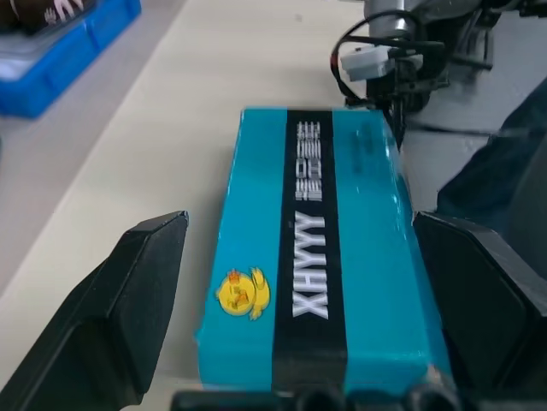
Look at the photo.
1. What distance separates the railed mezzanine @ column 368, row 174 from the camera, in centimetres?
No railed mezzanine in view, so I can't say.
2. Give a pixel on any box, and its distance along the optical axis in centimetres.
column 329, row 257, 22.1 centimetres
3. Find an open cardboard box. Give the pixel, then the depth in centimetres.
No open cardboard box in view, so I can't say.
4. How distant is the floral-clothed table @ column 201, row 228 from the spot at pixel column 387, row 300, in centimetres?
I don't see a floral-clothed table.
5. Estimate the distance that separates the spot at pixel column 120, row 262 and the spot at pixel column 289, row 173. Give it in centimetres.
Best guess: 20.8 centimetres.
